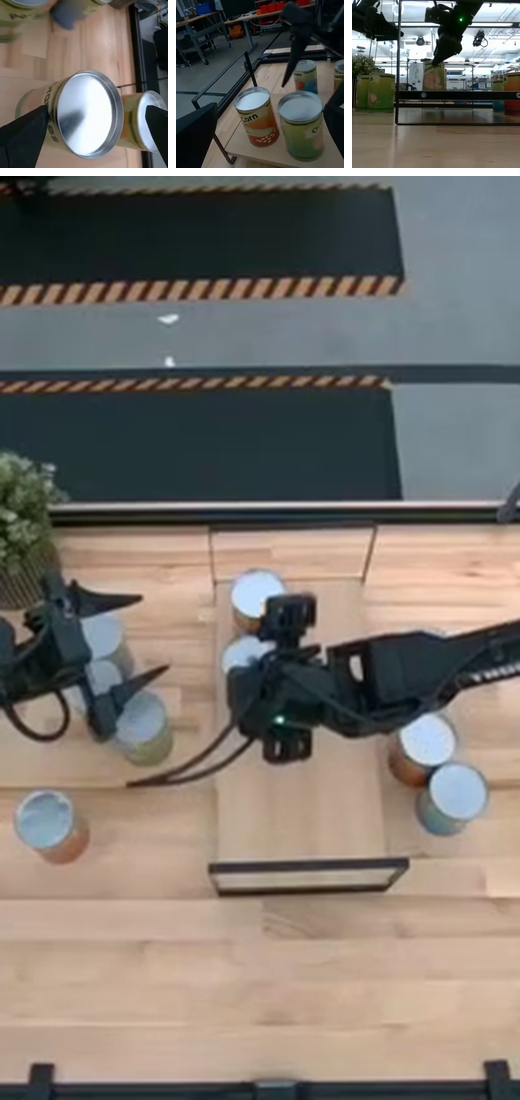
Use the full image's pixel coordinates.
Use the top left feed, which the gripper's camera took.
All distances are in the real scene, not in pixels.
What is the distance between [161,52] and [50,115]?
7.591ft

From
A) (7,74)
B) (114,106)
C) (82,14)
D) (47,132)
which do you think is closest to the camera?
(47,132)

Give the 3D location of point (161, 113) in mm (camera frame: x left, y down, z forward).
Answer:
(-45, 17, 89)

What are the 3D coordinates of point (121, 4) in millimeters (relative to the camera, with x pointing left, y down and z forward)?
(-93, -199, 390)

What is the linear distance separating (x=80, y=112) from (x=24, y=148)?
0.057 metres

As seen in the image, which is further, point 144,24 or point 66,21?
point 144,24

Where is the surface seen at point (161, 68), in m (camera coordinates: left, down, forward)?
(-1.091, -0.220, 2.195)

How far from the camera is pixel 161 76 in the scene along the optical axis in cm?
215.8

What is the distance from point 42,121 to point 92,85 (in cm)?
5.7

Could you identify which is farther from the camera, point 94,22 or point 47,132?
point 94,22

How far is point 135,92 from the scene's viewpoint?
40.8cm

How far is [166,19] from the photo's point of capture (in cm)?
244.4

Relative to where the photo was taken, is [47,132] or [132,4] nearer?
[47,132]

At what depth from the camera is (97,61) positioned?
342 mm

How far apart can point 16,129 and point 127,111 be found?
12.4 centimetres

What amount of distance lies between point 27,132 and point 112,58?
32.7cm

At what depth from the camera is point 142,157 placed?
0.388 m

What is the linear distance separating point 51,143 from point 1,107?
0.085 metres

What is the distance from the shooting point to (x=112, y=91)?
14.6 centimetres

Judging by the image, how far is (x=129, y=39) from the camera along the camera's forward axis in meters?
0.427

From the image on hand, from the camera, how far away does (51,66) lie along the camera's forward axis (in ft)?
0.878

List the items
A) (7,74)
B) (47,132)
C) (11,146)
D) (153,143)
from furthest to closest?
(7,74)
(153,143)
(47,132)
(11,146)

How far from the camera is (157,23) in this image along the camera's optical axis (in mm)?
2384
